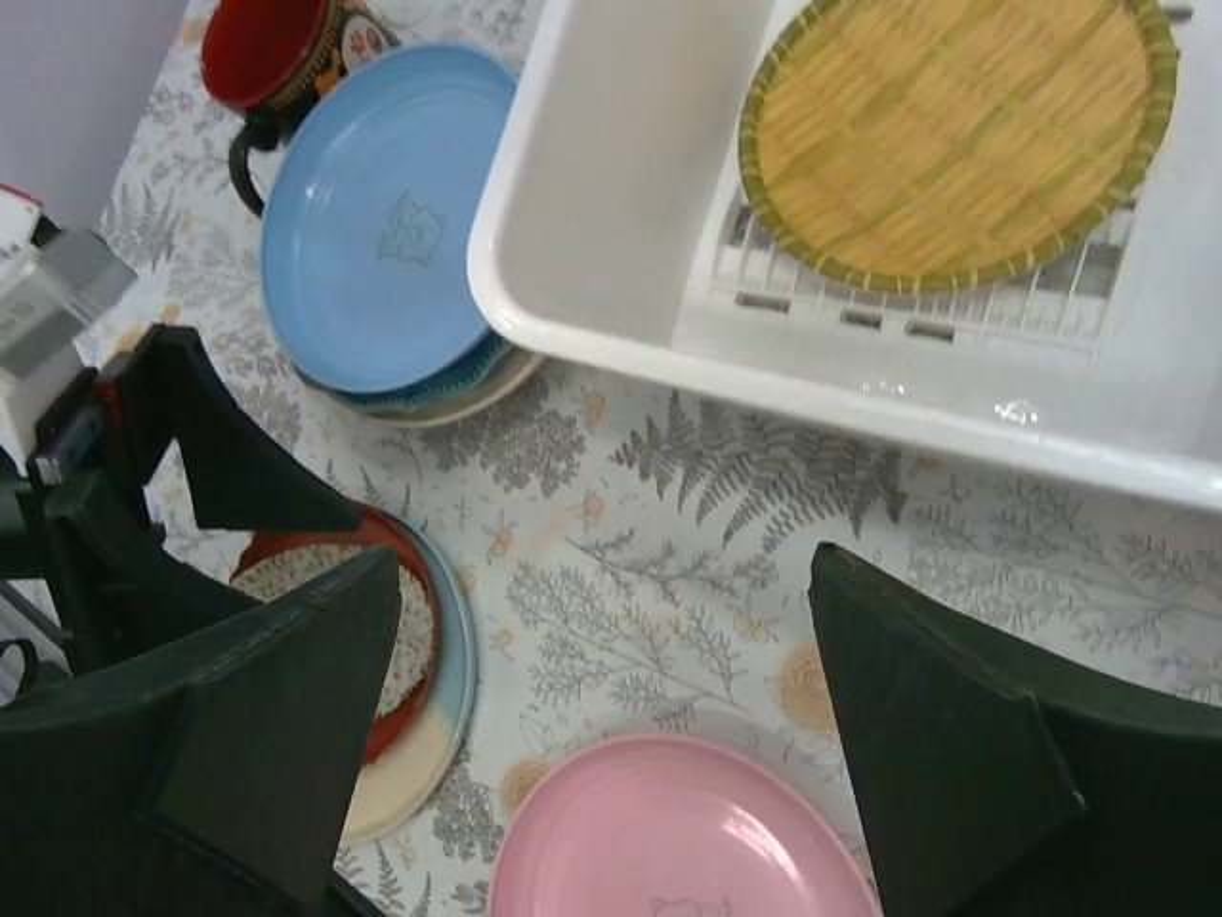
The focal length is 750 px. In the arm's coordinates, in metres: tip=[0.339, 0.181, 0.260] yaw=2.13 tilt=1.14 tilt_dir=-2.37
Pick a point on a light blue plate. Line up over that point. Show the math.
Light blue plate: at (379, 182)
Spot straight below the gripper: (817, 608)
Gap right in the picture ≈ -0.226 m
Gap up in the picture ≈ 0.246 m
Picture right, in the arm's axes = (cos(yaw), sin(yaw)) = (cos(2.13), sin(2.13)) = (-0.531, 0.848)
Picture up, in the arm's axes = (-sin(yaw), cos(yaw)) = (-0.848, -0.531)
Move = gap right · picture right + gap up · picture up = -0.226 · (-0.531, 0.848) + 0.246 · (-0.848, -0.531) = (-0.089, -0.322) m
Target = tip + move = (0.339, 0.181) + (-0.089, -0.322) = (0.250, -0.141) m
Length of the move = √((-0.089)² + (-0.322)²) = 0.334 m
Lined up before moving (within 0.02 m)? 0.334 ≥ 0.02, so no
